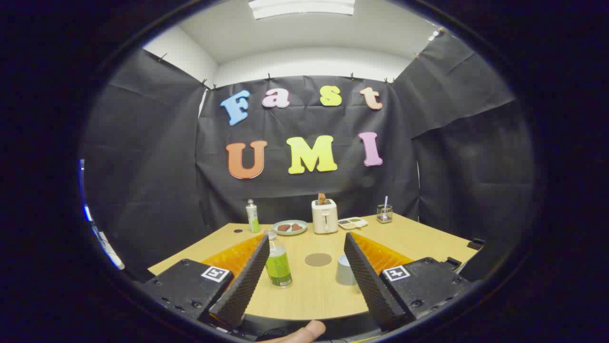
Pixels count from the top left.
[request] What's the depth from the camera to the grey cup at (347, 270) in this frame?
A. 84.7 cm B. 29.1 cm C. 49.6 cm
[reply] B. 29.1 cm
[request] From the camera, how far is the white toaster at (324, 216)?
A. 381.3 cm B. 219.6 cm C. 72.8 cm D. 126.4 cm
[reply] C. 72.8 cm
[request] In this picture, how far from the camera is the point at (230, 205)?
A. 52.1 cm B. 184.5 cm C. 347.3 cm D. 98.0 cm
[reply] D. 98.0 cm
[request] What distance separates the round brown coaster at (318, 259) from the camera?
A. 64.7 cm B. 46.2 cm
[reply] B. 46.2 cm
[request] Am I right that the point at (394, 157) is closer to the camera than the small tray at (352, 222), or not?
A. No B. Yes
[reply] A. No
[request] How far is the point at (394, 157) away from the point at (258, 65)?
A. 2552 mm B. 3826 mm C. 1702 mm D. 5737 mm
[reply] C. 1702 mm
